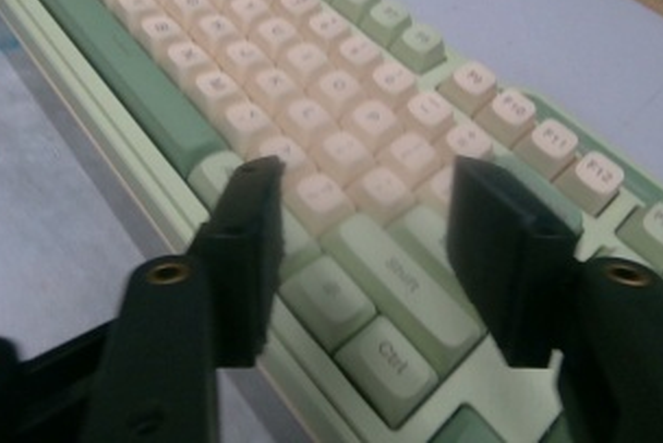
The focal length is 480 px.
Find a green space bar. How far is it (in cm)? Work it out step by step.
Position in the image: (179, 132)
Edge pixels: (107, 82), (142, 52)
Apparent span = sqrt((142 - 107)**2 + (82 - 52)**2) = 46 px
Physical span ~ 1.6 cm
Distance from the camera = focal length * physical span / apparent span = 480 * 1.6 / 46 = 16.7 cm
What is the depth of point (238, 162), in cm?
15.1
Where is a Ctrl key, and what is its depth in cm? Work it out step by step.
Position in the image: (391, 374)
Edge pixels: (358, 336), (417, 404)
Apparent span = sqrt((417 - 358)**2 + (404 - 336)**2) = 90 px
Physical span ~ 2.1 cm
Distance from the camera = focal length * physical span / apparent span = 480 * 2.1 / 90 = 11.2 cm
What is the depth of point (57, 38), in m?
0.18
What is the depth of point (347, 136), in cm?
16.3
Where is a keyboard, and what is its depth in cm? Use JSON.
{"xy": [225, 51], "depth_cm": 17.9}
